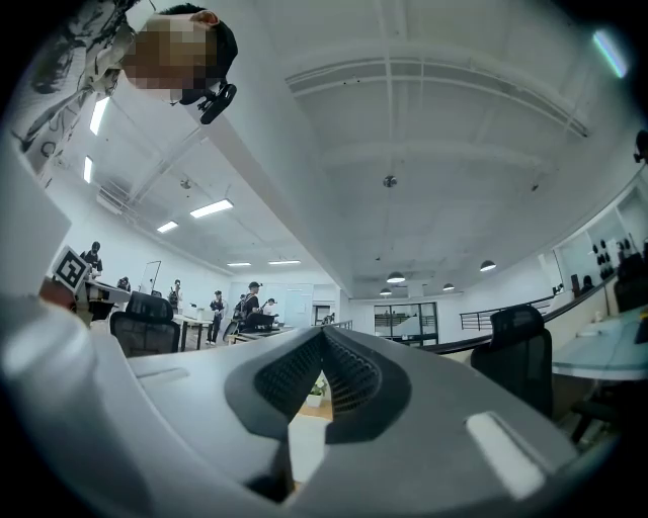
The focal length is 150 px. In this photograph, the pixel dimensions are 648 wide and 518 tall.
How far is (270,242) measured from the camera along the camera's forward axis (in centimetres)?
539.4

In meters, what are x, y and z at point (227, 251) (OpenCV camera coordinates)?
(-4.266, -0.101, 6.188)

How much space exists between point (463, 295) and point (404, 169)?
6862 millimetres

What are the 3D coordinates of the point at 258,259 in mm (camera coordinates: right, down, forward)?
(-2742, 249, 6246)

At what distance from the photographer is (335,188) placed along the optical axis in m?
3.01

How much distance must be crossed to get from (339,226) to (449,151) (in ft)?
9.20

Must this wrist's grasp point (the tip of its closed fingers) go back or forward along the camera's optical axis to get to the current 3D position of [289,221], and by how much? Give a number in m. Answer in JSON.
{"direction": "forward", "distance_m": 1.569}

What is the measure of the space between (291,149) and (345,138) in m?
1.11

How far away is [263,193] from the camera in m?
1.27

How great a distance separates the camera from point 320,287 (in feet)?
18.71

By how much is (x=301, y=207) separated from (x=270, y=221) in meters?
2.81

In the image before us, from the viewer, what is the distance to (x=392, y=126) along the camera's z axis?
1760 millimetres

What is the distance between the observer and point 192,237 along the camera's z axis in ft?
16.25

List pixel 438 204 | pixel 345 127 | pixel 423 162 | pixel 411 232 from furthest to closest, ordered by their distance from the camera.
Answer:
pixel 411 232, pixel 438 204, pixel 423 162, pixel 345 127

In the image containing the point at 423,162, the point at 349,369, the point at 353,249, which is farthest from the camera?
the point at 353,249

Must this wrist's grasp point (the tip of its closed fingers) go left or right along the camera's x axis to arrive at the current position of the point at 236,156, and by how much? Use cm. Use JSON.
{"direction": "left", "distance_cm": 60.5}

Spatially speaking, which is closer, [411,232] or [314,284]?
[411,232]

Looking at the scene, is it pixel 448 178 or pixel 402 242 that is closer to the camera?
pixel 448 178

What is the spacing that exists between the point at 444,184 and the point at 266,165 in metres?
3.38

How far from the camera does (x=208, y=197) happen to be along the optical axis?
3.32 metres

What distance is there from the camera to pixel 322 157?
2.36 metres

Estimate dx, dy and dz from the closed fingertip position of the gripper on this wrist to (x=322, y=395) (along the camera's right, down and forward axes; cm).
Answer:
(0.5, 57.3, 42.7)

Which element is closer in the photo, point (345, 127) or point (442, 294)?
point (345, 127)

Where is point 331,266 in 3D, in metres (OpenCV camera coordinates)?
(0.176, 0.261, 3.075)

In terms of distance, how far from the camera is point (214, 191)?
10.360 ft

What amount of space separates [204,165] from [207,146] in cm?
52.4

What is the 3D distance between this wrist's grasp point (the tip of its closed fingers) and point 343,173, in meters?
3.01
